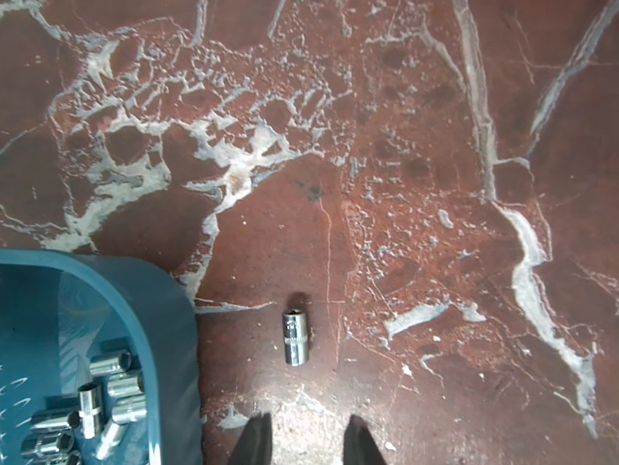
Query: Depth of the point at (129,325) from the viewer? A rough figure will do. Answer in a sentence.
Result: The depth is 14 centimeters.
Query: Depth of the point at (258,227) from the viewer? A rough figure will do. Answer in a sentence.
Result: The depth is 20 centimeters.
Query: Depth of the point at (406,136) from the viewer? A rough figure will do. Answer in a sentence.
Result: The depth is 18 centimeters.
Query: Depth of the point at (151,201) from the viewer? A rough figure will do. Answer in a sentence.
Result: The depth is 20 centimeters.
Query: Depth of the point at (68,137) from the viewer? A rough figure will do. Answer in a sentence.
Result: The depth is 21 centimeters.
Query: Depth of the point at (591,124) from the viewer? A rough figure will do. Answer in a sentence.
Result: The depth is 17 centimeters.
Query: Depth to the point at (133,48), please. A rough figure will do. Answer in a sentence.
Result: It's roughly 20 centimeters from the lens.
